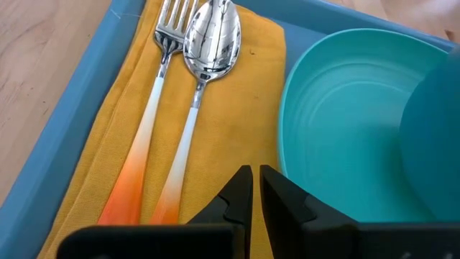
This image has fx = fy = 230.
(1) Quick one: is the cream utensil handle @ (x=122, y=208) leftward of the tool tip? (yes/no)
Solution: yes
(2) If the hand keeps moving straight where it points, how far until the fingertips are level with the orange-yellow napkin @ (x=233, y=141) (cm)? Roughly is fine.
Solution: 4 cm
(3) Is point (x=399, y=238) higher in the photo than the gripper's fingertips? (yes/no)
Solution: no
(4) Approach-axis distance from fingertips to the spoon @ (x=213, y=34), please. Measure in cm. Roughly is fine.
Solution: 8 cm
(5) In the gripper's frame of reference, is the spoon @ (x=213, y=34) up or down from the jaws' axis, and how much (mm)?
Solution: 64 mm up
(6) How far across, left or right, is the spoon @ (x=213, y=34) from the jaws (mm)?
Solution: 23 mm left
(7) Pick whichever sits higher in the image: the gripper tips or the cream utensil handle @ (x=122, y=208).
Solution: the gripper tips
